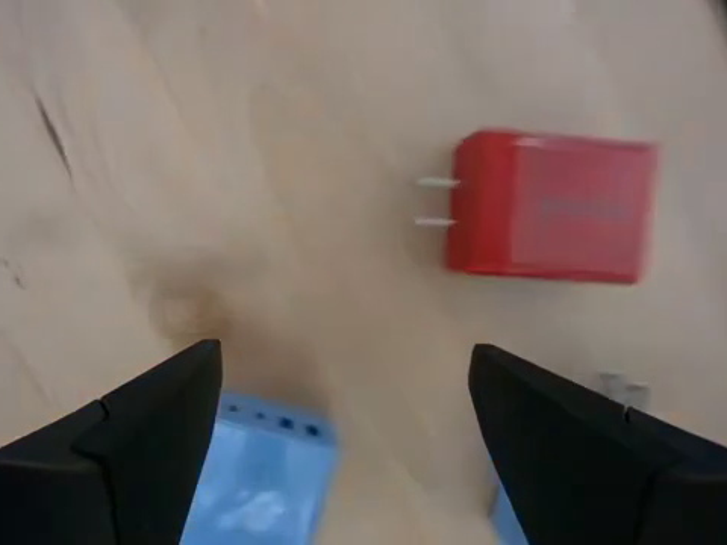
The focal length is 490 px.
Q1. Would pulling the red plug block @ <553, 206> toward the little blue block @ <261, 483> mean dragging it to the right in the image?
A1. no

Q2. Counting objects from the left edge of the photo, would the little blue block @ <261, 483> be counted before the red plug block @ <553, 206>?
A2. yes

